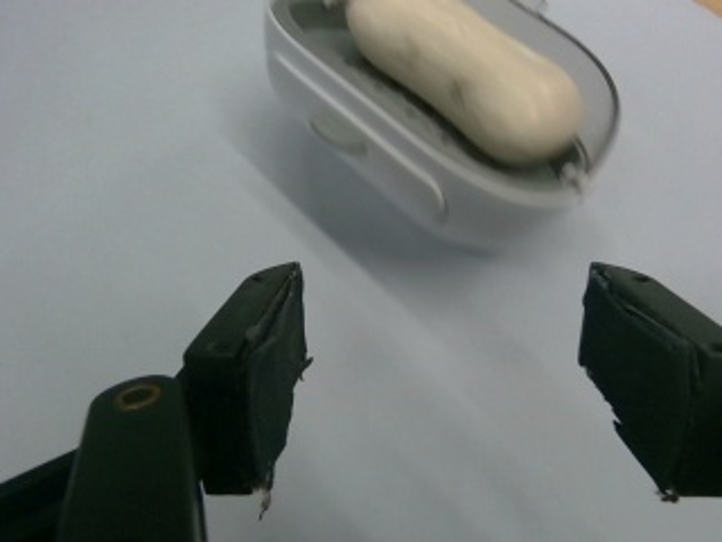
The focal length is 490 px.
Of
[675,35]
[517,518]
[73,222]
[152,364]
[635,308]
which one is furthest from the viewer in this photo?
[675,35]

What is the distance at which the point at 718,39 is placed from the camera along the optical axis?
247 mm

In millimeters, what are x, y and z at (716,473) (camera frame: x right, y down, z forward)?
(52, 29, 67)

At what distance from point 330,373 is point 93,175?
0.130 meters

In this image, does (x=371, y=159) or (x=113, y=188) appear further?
(x=113, y=188)

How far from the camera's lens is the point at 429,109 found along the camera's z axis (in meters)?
0.170

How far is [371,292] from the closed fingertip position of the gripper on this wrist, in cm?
7.7

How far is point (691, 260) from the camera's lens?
0.190 m

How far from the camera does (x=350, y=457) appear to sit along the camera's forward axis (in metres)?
0.163

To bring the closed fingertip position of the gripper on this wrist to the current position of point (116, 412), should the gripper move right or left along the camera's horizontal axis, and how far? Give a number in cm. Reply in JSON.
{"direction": "left", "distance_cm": 5.0}

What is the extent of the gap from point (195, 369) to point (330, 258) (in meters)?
0.125

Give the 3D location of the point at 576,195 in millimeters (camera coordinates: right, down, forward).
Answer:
(69, -24, 151)

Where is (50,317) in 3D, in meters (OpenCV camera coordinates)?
(-0.111, 0.017, 0.186)

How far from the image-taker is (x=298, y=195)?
0.205m

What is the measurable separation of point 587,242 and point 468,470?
103 millimetres

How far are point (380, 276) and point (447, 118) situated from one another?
0.207ft

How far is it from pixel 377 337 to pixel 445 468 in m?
0.050

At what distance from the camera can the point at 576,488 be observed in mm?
157

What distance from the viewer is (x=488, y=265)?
19.0 cm

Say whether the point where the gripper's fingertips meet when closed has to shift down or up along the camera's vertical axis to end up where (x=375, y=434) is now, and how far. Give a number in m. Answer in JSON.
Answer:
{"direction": "down", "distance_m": 0.049}

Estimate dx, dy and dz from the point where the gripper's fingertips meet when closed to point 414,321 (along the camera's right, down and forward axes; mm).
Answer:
(1, 12, 70)

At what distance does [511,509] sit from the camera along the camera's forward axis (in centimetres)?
15.5

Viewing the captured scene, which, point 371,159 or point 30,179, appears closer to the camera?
point 371,159

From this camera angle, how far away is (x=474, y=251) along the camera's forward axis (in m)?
0.193

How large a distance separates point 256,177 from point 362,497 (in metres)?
0.131

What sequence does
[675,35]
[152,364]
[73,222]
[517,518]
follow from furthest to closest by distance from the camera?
[675,35] → [73,222] → [152,364] → [517,518]
